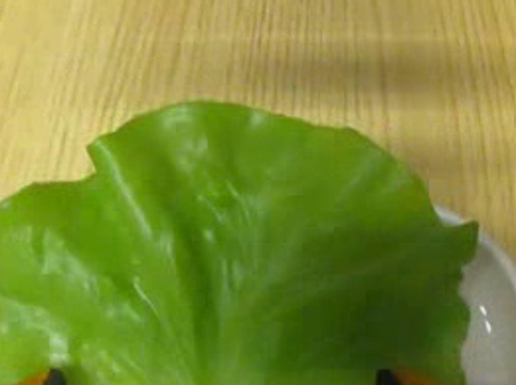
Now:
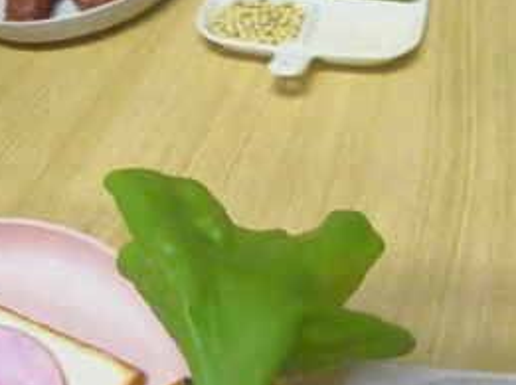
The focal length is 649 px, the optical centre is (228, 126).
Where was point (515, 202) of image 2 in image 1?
out of view
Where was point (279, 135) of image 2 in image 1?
out of view
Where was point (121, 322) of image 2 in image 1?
out of view
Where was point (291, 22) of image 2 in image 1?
out of view
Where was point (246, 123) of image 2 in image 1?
out of view
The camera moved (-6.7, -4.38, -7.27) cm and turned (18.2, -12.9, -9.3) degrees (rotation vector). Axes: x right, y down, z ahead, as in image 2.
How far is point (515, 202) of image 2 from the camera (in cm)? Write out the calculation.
Match in image 1: out of view, so can't triangulate
Estimated depth ≈ 30.4 cm
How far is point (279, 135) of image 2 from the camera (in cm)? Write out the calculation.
Match in image 1: out of view, so can't triangulate
Estimated depth ≈ 36.8 cm
